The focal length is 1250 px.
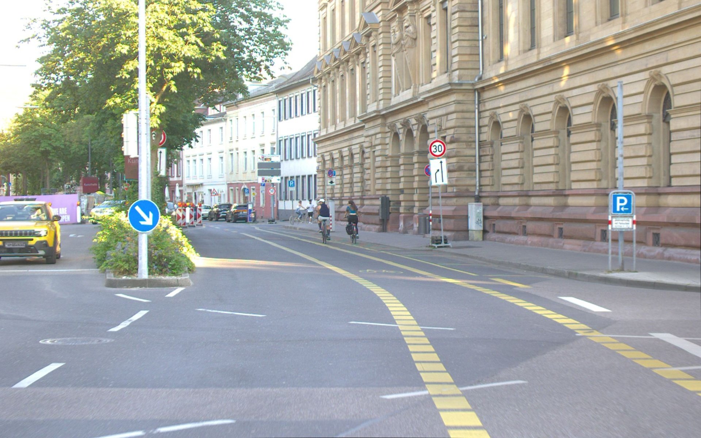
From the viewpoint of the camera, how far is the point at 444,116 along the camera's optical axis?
49.3m

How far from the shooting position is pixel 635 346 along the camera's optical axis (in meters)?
13.4

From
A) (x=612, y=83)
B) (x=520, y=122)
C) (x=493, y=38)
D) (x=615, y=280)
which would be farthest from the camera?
(x=493, y=38)

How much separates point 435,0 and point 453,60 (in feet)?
15.6

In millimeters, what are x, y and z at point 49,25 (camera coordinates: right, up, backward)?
(-8590, 5386, -35917)

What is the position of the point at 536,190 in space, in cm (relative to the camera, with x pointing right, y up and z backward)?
(627, 78, -4160)

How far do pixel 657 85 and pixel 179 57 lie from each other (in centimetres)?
1312

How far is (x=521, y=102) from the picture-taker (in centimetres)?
4224

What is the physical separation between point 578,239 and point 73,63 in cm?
1564

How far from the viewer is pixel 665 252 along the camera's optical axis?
99.5ft

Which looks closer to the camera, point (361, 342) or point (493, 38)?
point (361, 342)

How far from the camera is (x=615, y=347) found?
1323 centimetres

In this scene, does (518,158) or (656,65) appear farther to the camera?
(518,158)

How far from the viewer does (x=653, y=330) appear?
49.4 ft

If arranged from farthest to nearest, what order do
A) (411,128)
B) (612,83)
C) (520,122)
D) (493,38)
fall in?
(411,128) > (493,38) > (520,122) > (612,83)

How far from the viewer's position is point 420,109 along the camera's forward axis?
54518 mm

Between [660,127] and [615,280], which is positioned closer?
[615,280]

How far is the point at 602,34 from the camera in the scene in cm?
3511

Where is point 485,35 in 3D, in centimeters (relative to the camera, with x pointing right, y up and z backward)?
(504, 656, -4611)

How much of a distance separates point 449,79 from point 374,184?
22090 mm

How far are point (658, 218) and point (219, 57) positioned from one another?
12218mm

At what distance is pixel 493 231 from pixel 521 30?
723cm

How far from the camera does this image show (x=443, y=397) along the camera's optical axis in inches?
388
